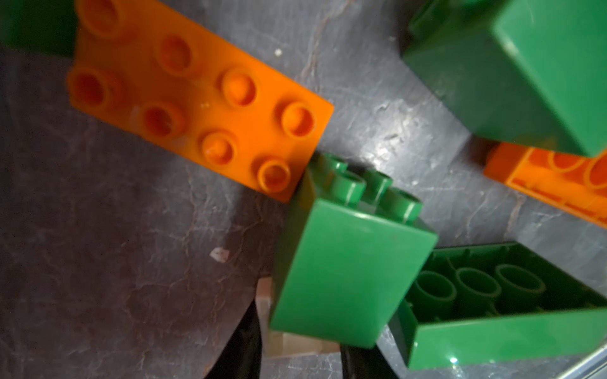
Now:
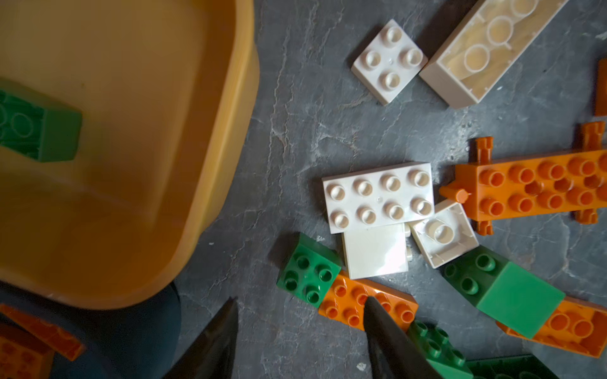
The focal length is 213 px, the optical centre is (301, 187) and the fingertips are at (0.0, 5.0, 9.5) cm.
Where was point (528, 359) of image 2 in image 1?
[511, 248]
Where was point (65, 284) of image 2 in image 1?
out of view
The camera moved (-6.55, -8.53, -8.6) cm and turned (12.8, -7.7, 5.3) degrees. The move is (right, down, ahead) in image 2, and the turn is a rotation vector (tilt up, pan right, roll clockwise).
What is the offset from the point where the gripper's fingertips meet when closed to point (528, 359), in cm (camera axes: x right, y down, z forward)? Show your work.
Same point in image 1: (511, 248)
Lens distortion: small
With the camera's turn undone = (511, 248) rotated by (-12.8, 7.7, -5.3) degrees = (611, 293)
Shift in x = 611 - 528 = 83 px
Pixels from centre = 611 - 301 = 310 px
Depth = (focal length × move right - pixels from centre × move ahead) / shift = (213 × (-6.55) - 310 × (-8.6)) / 83 = (-1395.15 - (-2666)) / 83 = 1270.85 / 83 = 15.3 cm
Right of the camera ≈ 16.4 cm
Down from the camera ≈ 11.6 cm
Offset = (right, down, depth) - fingertips = (16.4, 11.6, 15.3) - (0.0, 5.0, 9.5) = (16.4, 6.6, 5.8) cm
Between the fingers? no
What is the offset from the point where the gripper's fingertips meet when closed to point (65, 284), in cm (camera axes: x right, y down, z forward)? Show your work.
Same point in image 1: out of view, so can't triangulate
Estimated depth ≈ 9.5 cm
Right of the camera ≈ -10.6 cm
Down from the camera ≈ 4.0 cm
Offset = (right, down, depth) - fingertips = (-10.6, 4.0, 9.5) - (0.0, 5.0, 9.5) = (-10.6, -1.0, 0.0) cm
Between the fingers? no
